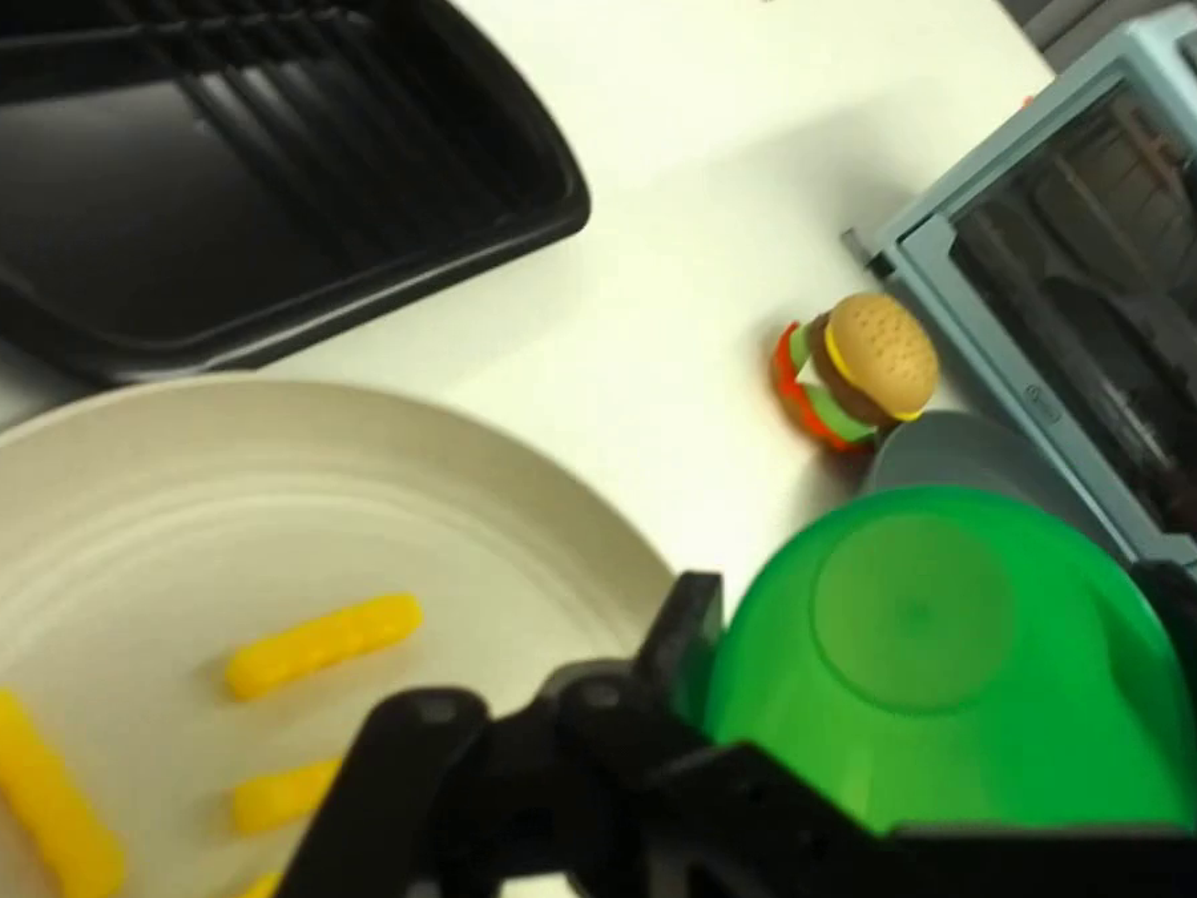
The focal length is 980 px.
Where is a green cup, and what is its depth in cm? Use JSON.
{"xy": [946, 667], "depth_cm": 14.1}
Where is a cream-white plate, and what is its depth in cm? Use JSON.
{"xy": [196, 510], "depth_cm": 25.4}
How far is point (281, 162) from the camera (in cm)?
34.6
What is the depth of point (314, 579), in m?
0.275
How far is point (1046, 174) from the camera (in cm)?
49.1
